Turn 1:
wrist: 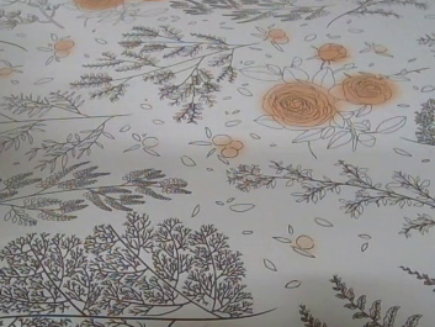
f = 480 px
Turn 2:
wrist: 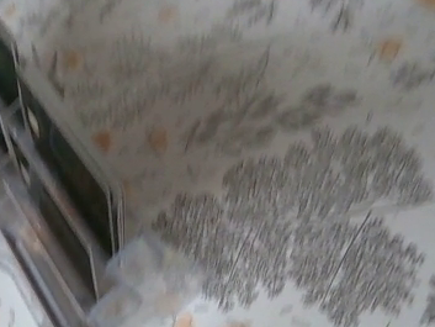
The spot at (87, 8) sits 0.376 metres from the camera.
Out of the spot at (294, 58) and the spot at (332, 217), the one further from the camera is the spot at (294, 58).
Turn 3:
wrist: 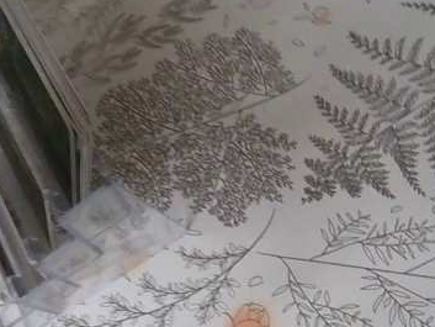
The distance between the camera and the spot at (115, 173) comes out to 0.258 metres.
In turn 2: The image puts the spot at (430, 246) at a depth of 0.242 metres.
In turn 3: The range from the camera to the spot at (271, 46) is 0.261 metres.
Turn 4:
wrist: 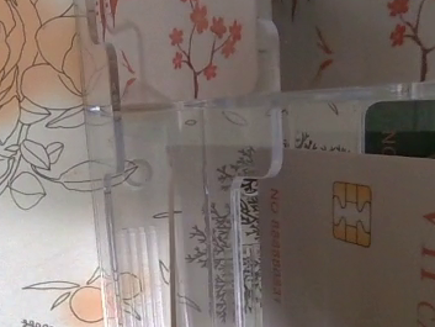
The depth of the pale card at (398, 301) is 0.075 metres.
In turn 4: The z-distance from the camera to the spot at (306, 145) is 0.093 metres.
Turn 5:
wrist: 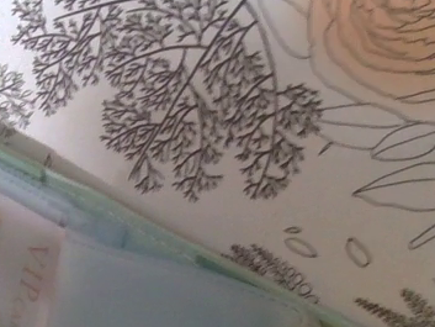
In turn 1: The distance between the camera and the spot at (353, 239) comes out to 0.211 metres.
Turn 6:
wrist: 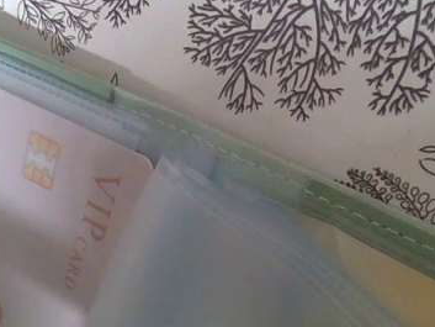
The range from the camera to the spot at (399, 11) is 0.082 metres.
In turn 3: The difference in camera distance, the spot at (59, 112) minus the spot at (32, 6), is -0.166 metres.
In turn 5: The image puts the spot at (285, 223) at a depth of 0.093 metres.
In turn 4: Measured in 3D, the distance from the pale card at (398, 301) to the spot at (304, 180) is 0.026 metres.
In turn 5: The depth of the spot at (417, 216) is 0.084 metres.
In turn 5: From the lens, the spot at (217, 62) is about 0.096 metres away.
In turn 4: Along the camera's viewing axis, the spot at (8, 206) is 0.121 metres out.
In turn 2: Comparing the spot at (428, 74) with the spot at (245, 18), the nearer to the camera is the spot at (428, 74).
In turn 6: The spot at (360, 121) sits 0.087 metres from the camera.
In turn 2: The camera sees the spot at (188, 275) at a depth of 0.269 metres.
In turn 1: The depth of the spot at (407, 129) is 0.262 metres.
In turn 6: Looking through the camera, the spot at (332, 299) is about 0.087 metres away.
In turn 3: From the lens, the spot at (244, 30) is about 0.267 metres away.
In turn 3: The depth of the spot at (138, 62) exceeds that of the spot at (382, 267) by 0.055 metres.
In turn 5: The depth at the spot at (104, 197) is 0.109 metres.
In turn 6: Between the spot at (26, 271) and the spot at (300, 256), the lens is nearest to the spot at (300, 256).
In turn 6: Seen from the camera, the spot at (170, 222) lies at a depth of 0.091 metres.
